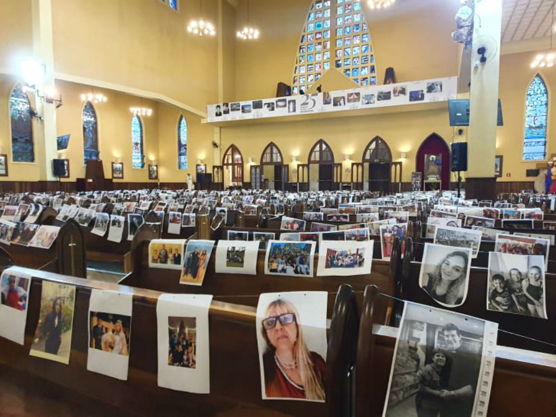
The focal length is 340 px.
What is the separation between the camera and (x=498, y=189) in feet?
47.8

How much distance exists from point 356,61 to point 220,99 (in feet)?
23.7

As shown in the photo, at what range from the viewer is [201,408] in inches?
40.5

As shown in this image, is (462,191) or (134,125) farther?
(134,125)

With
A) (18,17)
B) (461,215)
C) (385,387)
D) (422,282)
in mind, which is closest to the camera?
(385,387)

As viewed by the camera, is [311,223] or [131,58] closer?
[311,223]

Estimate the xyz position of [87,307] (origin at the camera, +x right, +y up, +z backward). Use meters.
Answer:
(-0.64, -0.33, -1.12)

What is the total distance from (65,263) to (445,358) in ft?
6.87

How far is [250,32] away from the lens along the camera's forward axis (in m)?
15.1

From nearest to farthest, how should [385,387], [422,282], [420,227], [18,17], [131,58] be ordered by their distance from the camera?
[385,387] → [422,282] → [420,227] → [18,17] → [131,58]

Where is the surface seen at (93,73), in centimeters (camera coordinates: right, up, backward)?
(-651, 474, -1176)

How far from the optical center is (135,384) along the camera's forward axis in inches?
43.6

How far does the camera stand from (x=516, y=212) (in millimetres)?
3064

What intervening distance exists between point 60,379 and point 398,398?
3.86 feet

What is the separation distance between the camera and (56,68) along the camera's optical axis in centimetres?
1065

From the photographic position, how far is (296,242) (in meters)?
1.57

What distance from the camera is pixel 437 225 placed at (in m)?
2.10

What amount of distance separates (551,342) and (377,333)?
95 centimetres

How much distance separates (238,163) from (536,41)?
45.7 feet

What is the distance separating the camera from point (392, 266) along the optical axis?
1460 mm

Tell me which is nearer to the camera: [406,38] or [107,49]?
[107,49]

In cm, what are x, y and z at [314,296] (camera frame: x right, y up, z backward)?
(10, -23, -88)

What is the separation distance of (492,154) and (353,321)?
7040mm
